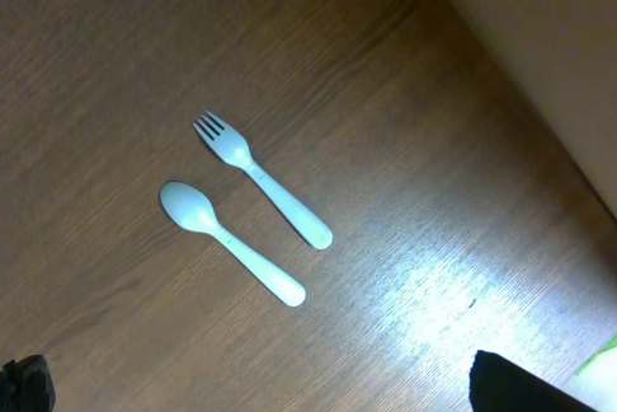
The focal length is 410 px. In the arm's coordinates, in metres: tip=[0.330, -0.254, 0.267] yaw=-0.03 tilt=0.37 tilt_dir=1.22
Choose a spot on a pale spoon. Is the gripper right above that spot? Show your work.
Pale spoon: at (230, 242)
Spot straight below the gripper: (213, 243)
Offset right in the picture ≈ 0.015 m
Offset up in the picture ≈ 0.001 m
Picture right, in the arm's axes = (cos(yaw), sin(yaw)) = (cos(-0.03), sin(-0.03)) = (1.000, -0.030)
Picture up, in the arm's axes = (-sin(yaw), cos(yaw)) = (0.030, 1.000)
Move = offset right · picture right + offset up · picture up = 0.015 · (1.000, -0.030) + 0.001 · (0.030, 1.000) = (0.015, 0.001) m
Goal = tip + move = (0.330, -0.254) + (0.015, 0.001) = (0.345, -0.253) m
Distance to move = √(0.015² + 0.001²) = 0.015 m
Lined up (within 0.02 m)? 0.015 < 0.02, so yes
